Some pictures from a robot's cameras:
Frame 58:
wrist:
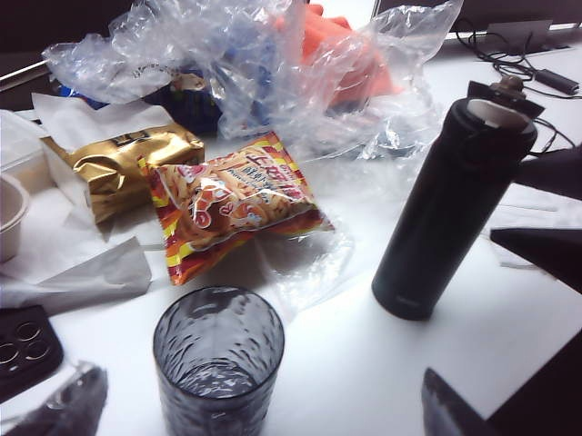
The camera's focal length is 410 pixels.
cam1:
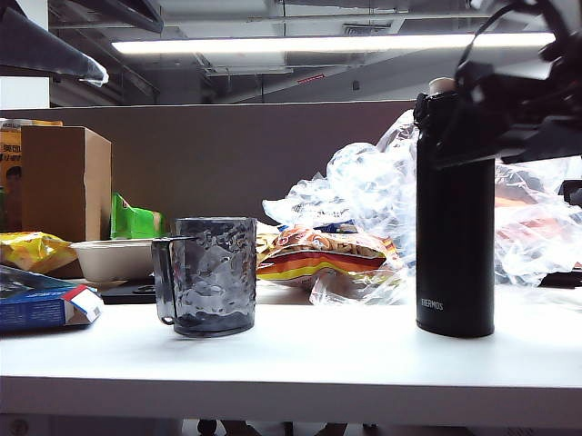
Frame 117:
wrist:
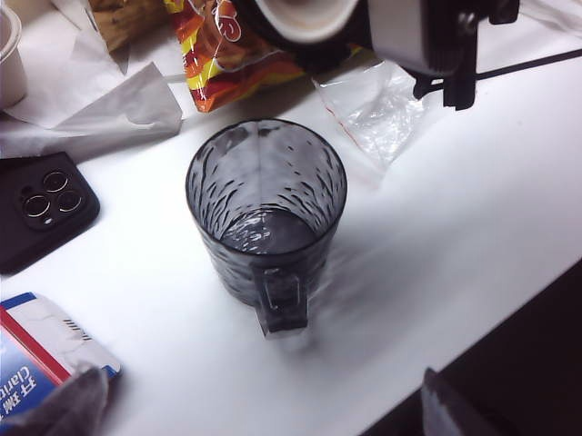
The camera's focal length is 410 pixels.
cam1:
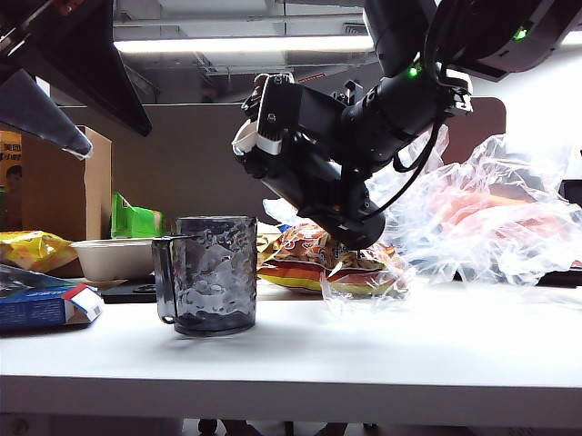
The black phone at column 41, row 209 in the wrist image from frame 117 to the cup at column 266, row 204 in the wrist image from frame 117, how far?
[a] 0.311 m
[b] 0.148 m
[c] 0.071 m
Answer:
[b] 0.148 m
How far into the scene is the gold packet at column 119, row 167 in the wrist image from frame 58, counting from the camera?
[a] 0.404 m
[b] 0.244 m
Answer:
[a] 0.404 m
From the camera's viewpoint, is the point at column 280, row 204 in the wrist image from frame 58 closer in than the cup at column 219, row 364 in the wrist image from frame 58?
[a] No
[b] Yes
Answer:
[a] No
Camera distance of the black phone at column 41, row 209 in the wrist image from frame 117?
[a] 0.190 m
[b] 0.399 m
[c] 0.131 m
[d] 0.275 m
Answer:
[d] 0.275 m
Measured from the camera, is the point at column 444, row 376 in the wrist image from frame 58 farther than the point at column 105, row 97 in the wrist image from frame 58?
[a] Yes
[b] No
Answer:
[b] No
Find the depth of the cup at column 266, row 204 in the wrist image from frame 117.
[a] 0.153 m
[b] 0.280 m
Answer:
[b] 0.280 m
